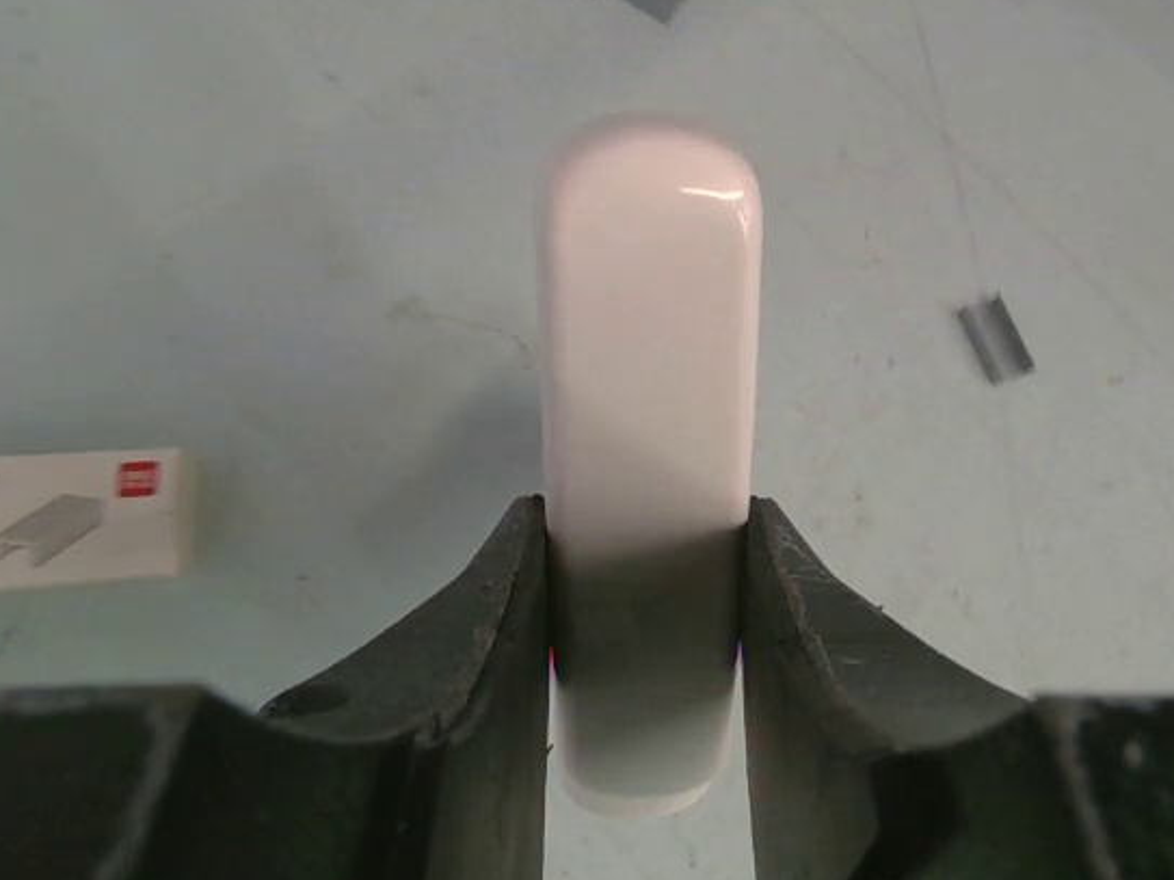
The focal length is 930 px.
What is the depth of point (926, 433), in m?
0.274
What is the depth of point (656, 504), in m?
0.121
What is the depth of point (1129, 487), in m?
0.283
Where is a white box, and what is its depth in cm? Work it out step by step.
Pixel: (24, 522)
Edge pixels: (47, 454), (53, 584)
Span in the image = sqrt((53 - 47)^2 + (584 - 454)^2) = 130 px
True span: about 2.9 cm
Depth = focal length * true span / span in the image = 930 * 2.9 / 130 = 20.7 cm
